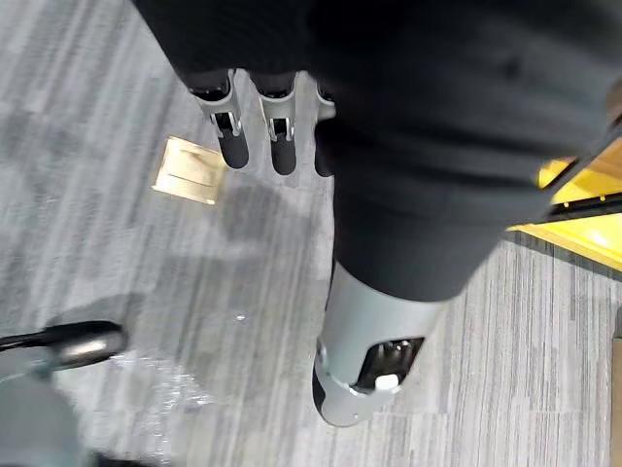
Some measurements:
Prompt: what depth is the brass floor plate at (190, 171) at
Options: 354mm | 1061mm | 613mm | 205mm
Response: 613mm

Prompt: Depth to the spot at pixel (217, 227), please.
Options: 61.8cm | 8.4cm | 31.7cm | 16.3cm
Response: 61.8cm

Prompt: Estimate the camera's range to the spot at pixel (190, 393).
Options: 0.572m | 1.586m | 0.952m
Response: 0.572m

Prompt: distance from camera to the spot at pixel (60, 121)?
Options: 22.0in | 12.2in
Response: 22.0in

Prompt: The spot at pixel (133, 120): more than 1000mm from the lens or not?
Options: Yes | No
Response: No

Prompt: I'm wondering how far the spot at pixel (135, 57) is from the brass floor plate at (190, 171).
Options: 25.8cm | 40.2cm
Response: 25.8cm

